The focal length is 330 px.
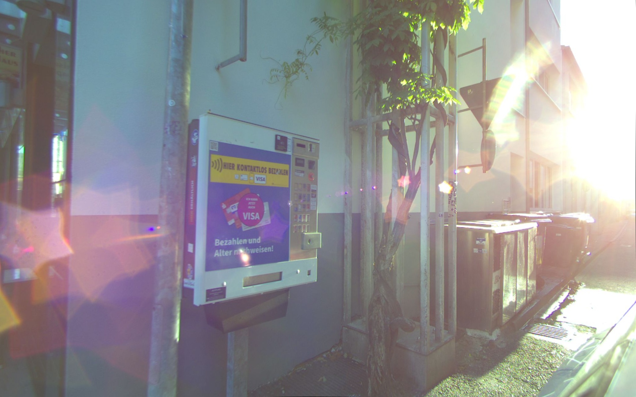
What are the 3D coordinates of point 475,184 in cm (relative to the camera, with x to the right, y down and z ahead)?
(290, -18, 591)

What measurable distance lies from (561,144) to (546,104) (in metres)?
2.64

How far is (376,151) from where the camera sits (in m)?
3.17

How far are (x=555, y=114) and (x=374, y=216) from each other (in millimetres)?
11149

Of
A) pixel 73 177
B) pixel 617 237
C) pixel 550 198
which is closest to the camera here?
pixel 73 177

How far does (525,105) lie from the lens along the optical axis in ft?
27.5

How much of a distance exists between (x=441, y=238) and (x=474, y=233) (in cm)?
61

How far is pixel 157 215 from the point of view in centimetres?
209

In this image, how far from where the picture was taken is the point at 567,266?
8.38 meters

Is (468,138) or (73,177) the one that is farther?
(468,138)

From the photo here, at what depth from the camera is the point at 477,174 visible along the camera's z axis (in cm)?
597

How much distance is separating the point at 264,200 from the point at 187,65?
86cm

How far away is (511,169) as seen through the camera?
745 centimetres

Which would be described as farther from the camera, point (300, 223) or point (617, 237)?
point (617, 237)

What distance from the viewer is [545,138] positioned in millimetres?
9911

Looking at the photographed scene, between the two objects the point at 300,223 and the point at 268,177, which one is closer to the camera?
the point at 268,177

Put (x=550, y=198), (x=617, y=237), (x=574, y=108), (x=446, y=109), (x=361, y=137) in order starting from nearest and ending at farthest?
1. (x=446, y=109)
2. (x=361, y=137)
3. (x=550, y=198)
4. (x=574, y=108)
5. (x=617, y=237)

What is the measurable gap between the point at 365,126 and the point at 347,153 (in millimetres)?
313

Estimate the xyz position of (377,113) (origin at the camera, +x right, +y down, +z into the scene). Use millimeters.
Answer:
(620, -767, 3222)

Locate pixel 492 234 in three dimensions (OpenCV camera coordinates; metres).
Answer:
(2.10, 0.45, 3.86)

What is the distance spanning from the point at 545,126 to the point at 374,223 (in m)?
9.65

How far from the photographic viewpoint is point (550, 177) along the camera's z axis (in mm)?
11246

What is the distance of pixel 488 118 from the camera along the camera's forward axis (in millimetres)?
6104
